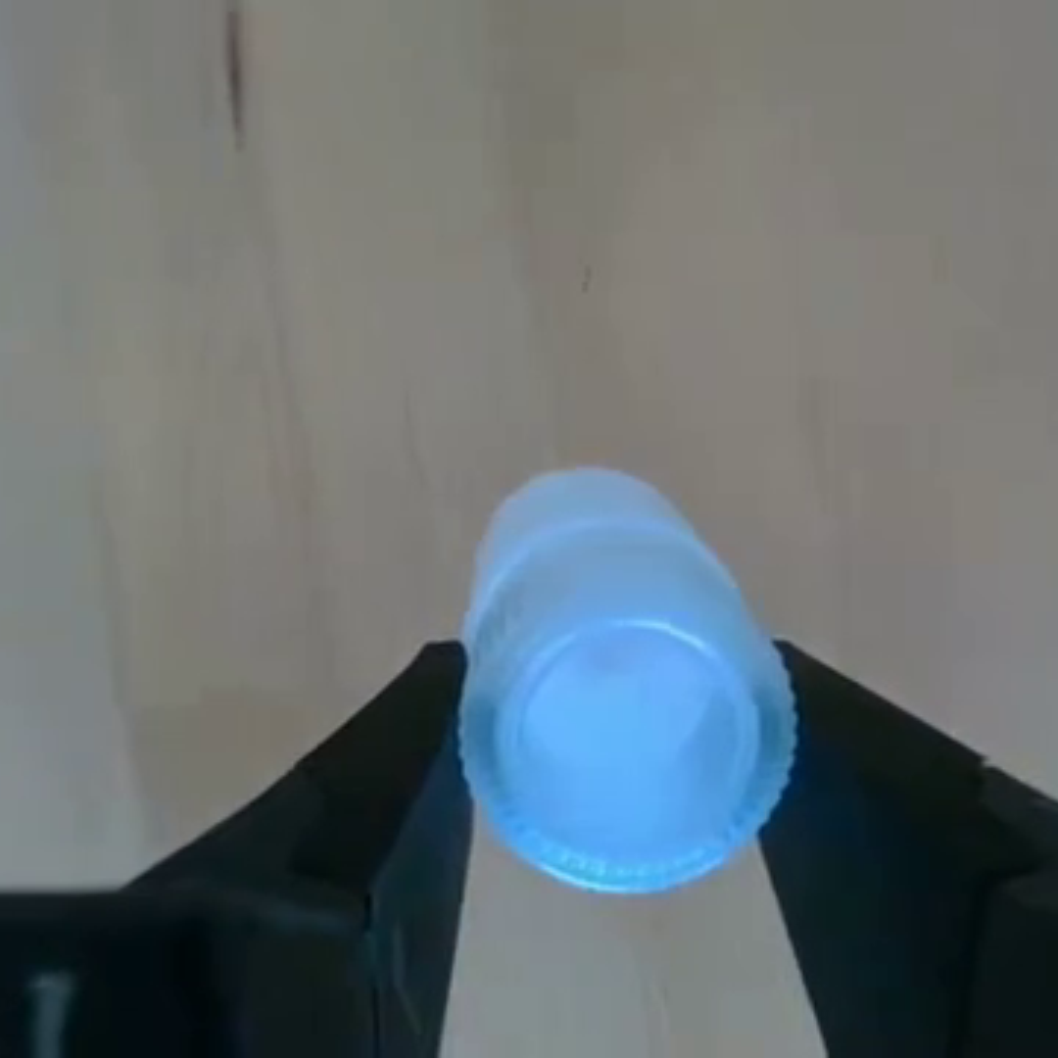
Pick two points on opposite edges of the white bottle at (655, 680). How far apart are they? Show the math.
Actual size ≈ 2.9 cm
Edge pixels: (465, 680), (786, 680)
Size in the image = 786 - 465 = 321 px
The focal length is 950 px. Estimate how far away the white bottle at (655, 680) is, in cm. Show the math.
Distance from the camera = focal length * actual size / size in the image = 950 * 2.9 / 321 = 8.6 cm
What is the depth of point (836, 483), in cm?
18.2
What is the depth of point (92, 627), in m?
0.199
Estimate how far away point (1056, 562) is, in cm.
17.8
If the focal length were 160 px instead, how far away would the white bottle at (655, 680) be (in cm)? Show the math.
Distance from the camera = focal length * actual size / size in the image = 160 * 2.9 / 321 = 1.4 cm
